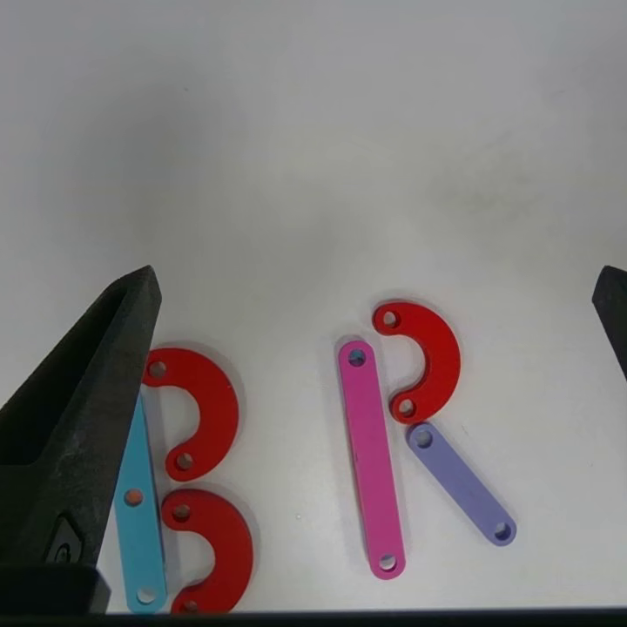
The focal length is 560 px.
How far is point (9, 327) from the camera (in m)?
0.29
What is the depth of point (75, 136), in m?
0.30
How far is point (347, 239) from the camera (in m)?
0.32
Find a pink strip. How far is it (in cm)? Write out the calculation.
Position in the image: (364, 403)
Edges: (354, 340), (389, 578)
Size in pixels = sqrt((389 - 354)**2 + (578 - 340)**2) = 241 px
True size ~ 13.2 cm
Depth = focal length * true size / size in pixels = 560 * 13.2 / 241 = 30.7 cm
